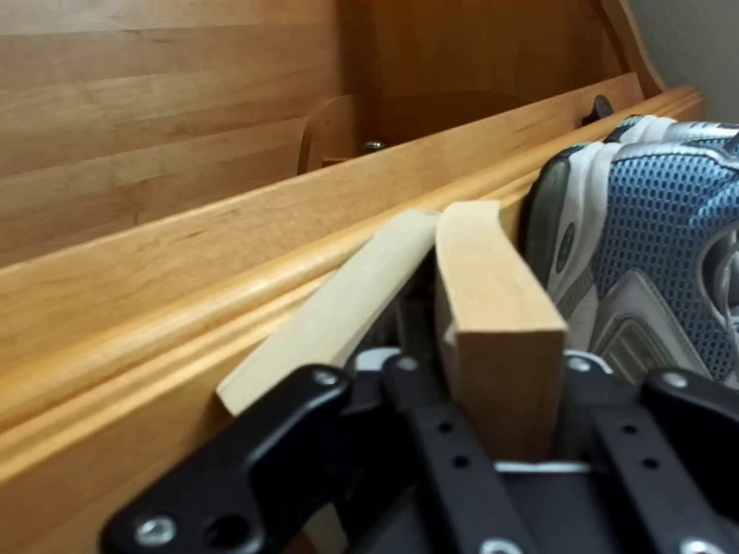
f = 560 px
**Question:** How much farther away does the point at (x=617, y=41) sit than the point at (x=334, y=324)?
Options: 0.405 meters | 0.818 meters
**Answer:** 0.405 meters

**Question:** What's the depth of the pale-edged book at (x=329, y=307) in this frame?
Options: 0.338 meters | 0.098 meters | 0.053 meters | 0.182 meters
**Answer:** 0.182 meters

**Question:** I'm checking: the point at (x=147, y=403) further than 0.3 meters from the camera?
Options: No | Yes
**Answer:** No

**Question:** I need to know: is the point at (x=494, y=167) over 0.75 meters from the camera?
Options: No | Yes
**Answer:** No

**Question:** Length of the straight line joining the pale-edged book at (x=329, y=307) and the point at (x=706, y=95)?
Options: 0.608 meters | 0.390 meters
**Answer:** 0.608 meters

